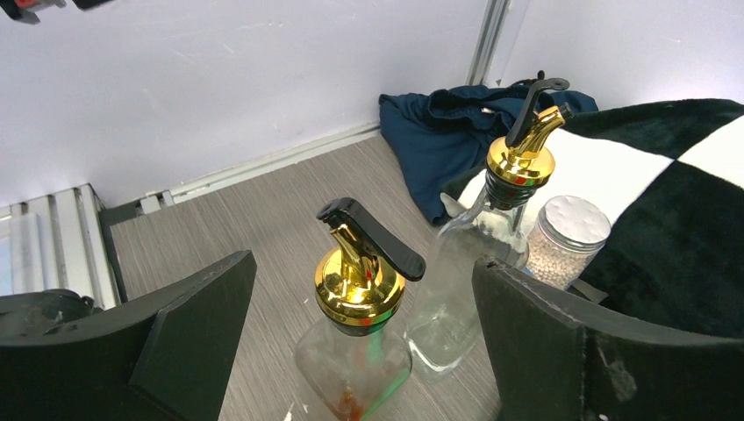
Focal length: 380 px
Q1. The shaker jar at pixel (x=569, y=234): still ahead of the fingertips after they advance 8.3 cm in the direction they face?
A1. Yes.

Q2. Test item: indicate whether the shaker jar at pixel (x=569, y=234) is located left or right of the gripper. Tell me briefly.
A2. The shaker jar at pixel (x=569, y=234)? right.

